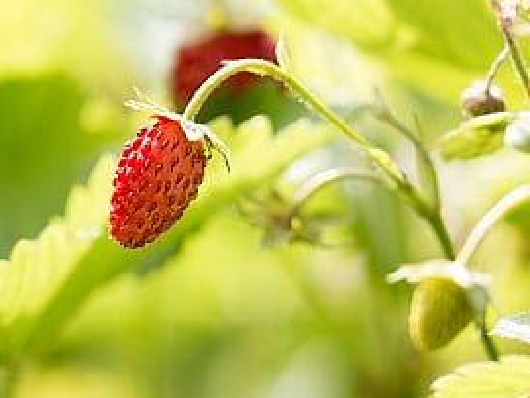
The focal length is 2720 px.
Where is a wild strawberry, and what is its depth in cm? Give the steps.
Position in the image: (158, 179)
Opposite edges: (120, 242), (191, 122)
Apparent size = √((191 − 120)² + (242 − 122)²) = 139 px
Physical size ≈ 1.5 cm
Distance from the camera = focal length × physical size / apparent size = 2720 × 1.5 / 139 = 29.4 cm
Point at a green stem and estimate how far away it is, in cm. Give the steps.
Position in the image: (281, 79)
Opposite edges: (209, 77), (371, 146)
Apparent size = √((371 − 209)² + (146 − 77)²) = 176 px
Physical size ≈ 1.9 cm
Distance from the camera = focal length × physical size / apparent size = 2720 × 1.9 / 176 = 29.4 cm
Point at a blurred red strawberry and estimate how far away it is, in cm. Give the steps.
Position in the image: (212, 57)
Opposite edges: (171, 81), (271, 40)
Apparent size = √((271 − 171)² + (81 − 40)²) = 108 px
Physical size ≈ 1.5 cm
Distance from the camera = focal length × physical size / apparent size = 2720 × 1.5 / 108 = 37.8 cm
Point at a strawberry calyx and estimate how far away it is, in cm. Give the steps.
Position in the image: (187, 128)
Opposite edges: (128, 100), (228, 153)
Apparent size = √((228 − 128)² + (153 − 100)²) = 113 px
Physical size ≈ 1.2 cm
Distance from the camera = focal length × physical size / apparent size = 2720 × 1.2 / 113 = 28.9 cm
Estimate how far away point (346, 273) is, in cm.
48.8
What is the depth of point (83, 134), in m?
0.407
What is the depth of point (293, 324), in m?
0.504
